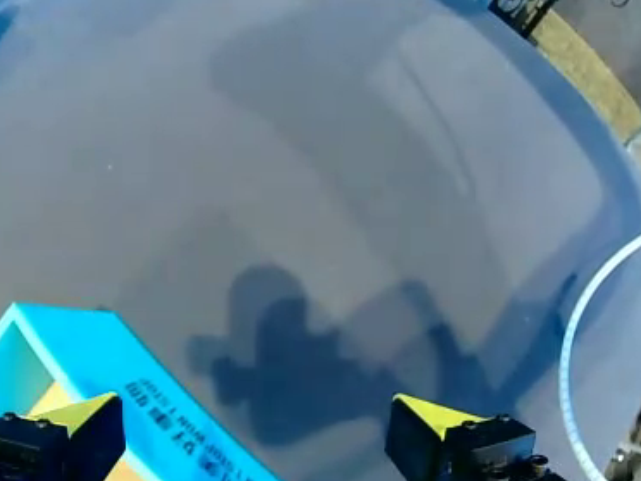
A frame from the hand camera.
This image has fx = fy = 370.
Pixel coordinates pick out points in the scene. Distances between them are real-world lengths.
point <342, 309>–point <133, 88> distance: 13 inches
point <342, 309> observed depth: 13 inches
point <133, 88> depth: 14 inches
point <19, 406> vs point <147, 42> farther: Point <147, 42>
